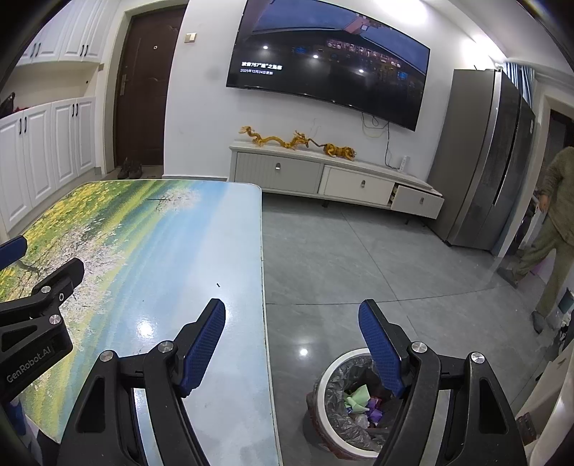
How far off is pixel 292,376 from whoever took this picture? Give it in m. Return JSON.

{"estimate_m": 0.583}

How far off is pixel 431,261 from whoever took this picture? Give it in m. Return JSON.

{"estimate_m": 1.326}

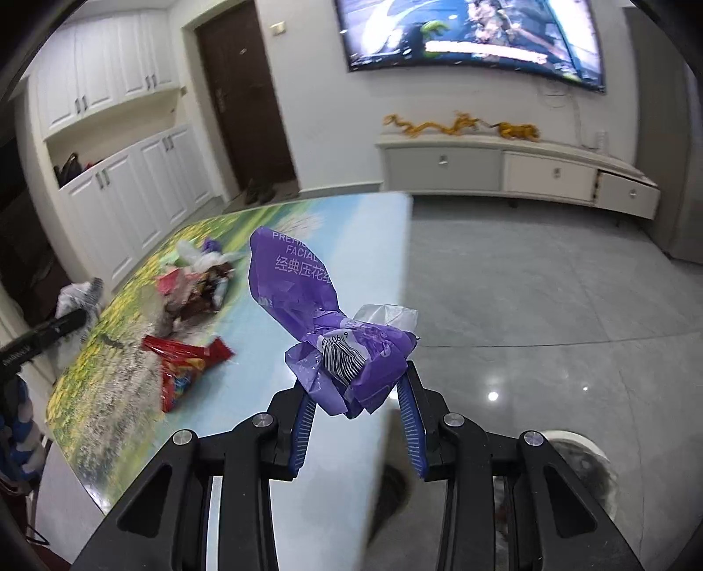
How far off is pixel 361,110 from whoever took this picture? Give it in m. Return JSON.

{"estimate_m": 1.274}

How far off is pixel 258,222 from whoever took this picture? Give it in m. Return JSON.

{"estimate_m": 0.472}

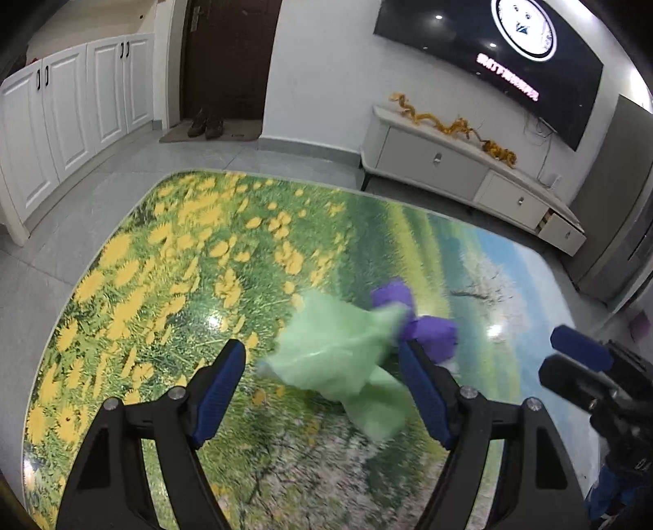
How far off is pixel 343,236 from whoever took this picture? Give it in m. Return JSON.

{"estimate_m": 0.226}

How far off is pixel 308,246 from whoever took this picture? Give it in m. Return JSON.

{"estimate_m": 0.209}

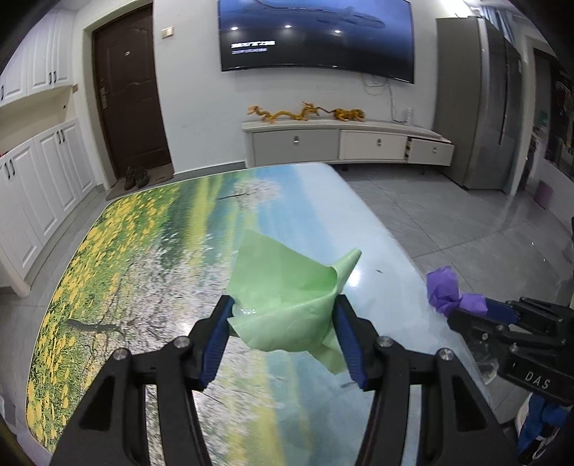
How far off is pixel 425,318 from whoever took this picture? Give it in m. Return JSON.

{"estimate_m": 0.190}

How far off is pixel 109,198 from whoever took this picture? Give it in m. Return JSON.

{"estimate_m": 1.585}

